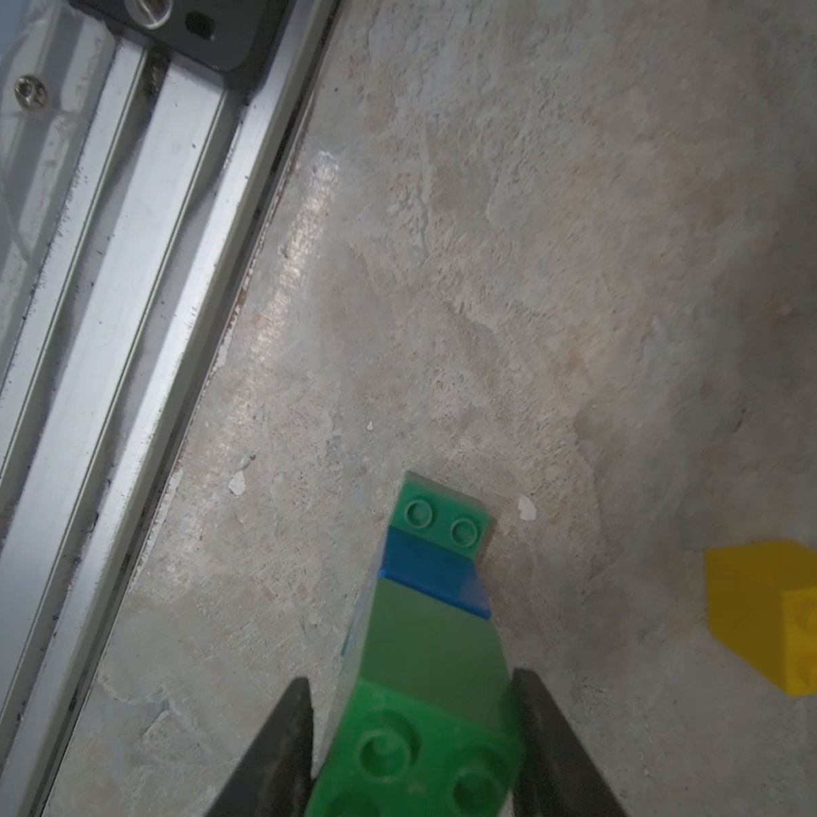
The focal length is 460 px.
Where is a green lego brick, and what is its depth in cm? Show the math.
Pixel: (436, 512)
Edges: (398, 498), (486, 534)
Apparent span = sqrt((486 - 398)^2 + (534 - 498)^2) = 95 px
True span ≈ 3.2 cm
Depth = focal length * true span / apparent span = 460 * 3.2 / 95 = 15.5 cm
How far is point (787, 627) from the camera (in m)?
0.140
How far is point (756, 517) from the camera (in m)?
0.174
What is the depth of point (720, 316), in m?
0.168
